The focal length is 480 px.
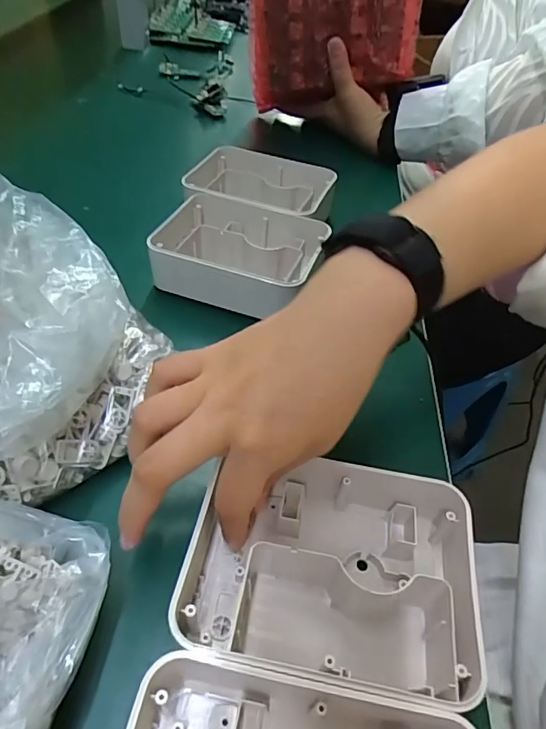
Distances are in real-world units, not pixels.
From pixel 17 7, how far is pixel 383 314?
128.8 centimetres

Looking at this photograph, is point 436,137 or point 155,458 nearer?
point 155,458

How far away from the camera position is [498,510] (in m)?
1.033

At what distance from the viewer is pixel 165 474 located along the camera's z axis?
0.662 feet

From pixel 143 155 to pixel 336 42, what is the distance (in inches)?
15.16

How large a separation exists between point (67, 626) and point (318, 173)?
1.403 ft

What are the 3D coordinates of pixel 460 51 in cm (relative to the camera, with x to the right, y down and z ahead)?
(23.8, -39.7, 60.6)

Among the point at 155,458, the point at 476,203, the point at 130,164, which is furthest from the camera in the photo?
the point at 130,164

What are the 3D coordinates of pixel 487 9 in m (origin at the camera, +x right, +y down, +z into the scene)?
(0.253, -0.419, 0.564)

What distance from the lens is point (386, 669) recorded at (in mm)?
213

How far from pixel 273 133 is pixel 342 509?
1.929 feet

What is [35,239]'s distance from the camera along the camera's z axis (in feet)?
1.093

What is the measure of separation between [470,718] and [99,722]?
15.2 cm

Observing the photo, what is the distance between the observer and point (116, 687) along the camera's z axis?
214mm

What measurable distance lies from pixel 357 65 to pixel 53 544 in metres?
0.567

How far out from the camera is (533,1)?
49.5cm

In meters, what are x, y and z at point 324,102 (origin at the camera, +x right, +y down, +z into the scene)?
(0.063, -0.321, 0.588)

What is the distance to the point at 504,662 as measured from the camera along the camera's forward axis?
0.899ft

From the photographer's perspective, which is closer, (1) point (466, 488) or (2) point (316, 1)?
(2) point (316, 1)

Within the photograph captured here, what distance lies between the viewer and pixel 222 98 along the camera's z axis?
0.669m

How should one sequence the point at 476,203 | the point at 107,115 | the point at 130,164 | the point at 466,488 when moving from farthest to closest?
the point at 466,488, the point at 130,164, the point at 107,115, the point at 476,203

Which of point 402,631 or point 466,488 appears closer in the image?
point 402,631

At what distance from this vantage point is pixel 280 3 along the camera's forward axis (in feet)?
1.595
